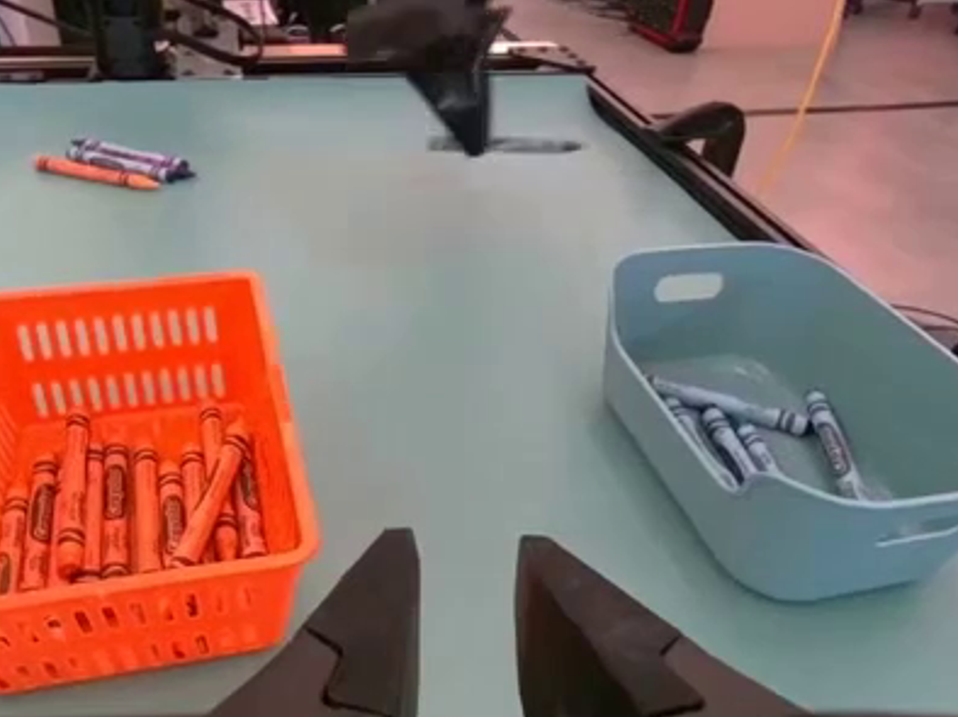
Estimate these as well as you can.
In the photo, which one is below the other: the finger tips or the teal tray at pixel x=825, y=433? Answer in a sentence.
In the photo, the finger tips are below the teal tray at pixel x=825, y=433.

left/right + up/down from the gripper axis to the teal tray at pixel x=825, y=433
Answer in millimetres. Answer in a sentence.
Move the gripper 163 mm to the right and 55 mm down.

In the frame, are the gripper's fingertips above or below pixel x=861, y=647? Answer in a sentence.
In the frame, the gripper's fingertips are above pixel x=861, y=647.

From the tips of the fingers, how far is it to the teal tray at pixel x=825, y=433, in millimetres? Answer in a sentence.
Distance from the claw tips to the teal tray at pixel x=825, y=433 is estimated at 267 mm.

